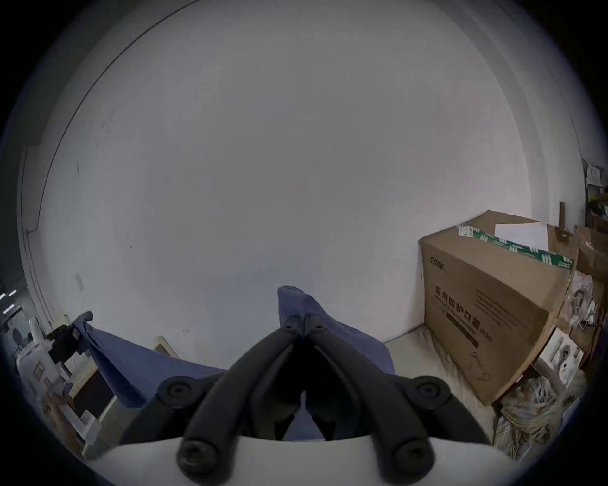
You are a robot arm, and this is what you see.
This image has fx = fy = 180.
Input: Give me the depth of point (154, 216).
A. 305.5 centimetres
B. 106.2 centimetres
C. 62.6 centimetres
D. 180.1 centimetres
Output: C
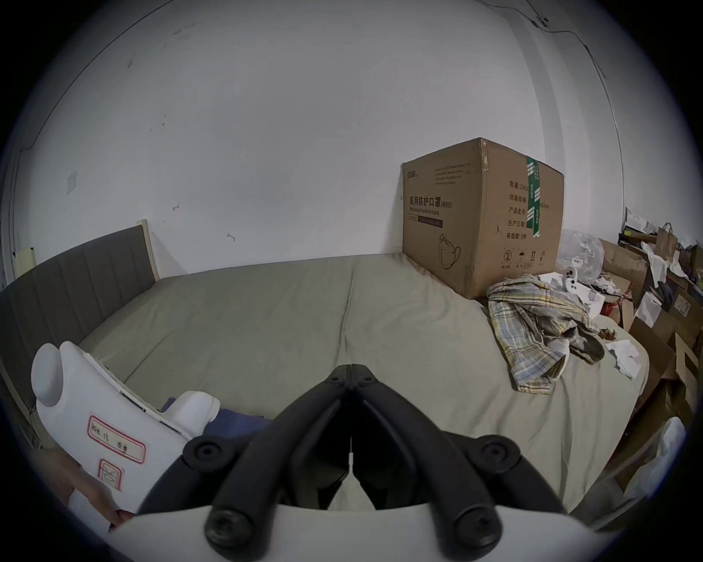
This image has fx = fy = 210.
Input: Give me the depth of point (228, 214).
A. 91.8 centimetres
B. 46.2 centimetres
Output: A
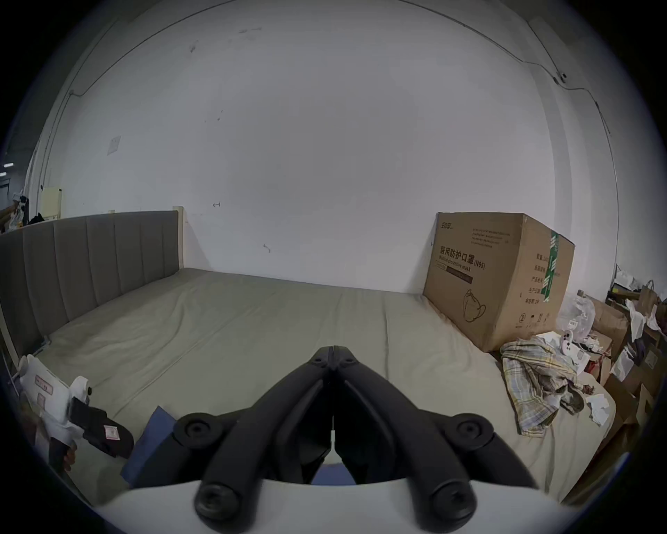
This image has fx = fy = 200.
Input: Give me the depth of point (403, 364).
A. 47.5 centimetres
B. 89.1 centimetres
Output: A
